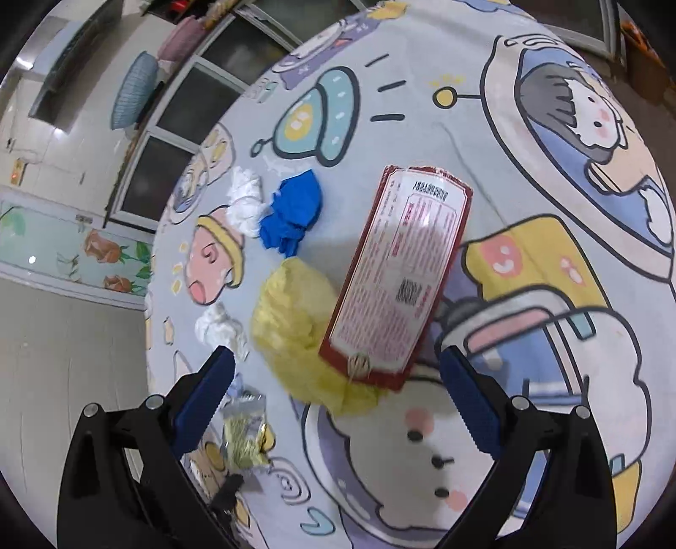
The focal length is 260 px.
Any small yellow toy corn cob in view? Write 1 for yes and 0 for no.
0
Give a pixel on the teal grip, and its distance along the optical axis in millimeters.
Not found.
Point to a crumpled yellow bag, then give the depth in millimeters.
(291, 321), 173 millimeters
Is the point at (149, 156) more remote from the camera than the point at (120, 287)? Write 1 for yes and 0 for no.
0
